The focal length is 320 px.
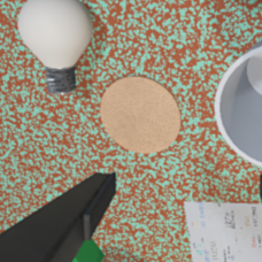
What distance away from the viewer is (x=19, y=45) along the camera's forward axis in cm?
35.2

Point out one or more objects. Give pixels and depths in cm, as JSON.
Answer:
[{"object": "bulb", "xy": [56, 36], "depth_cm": 26.7}, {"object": "coaster", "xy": [140, 114], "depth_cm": 33.1}]

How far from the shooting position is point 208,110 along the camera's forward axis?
0.305 m

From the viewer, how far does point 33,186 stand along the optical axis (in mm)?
439

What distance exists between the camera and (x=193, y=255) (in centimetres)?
39.8

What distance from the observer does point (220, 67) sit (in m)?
0.280
